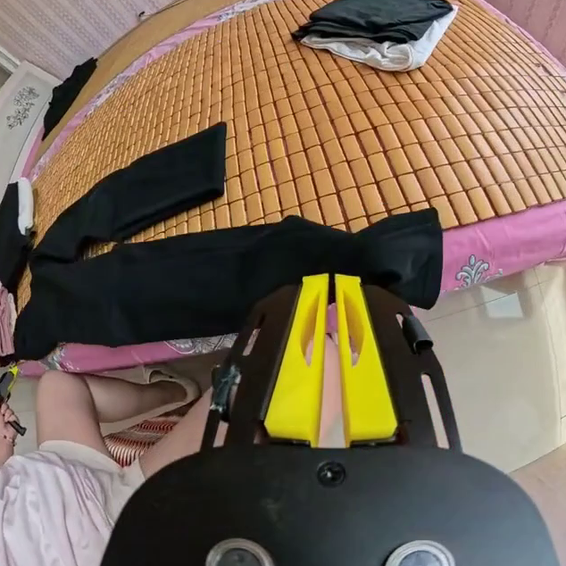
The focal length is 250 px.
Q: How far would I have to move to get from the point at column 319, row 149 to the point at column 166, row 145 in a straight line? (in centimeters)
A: 28.9 centimeters.
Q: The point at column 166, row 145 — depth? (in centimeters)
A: 39.3 centimeters.
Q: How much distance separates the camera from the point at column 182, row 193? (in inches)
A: 13.4 inches.
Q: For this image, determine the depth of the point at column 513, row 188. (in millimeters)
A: 190 millimeters.
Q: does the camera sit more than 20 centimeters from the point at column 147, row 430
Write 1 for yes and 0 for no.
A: 1
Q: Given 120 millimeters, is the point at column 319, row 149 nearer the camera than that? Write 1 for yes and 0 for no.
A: 0
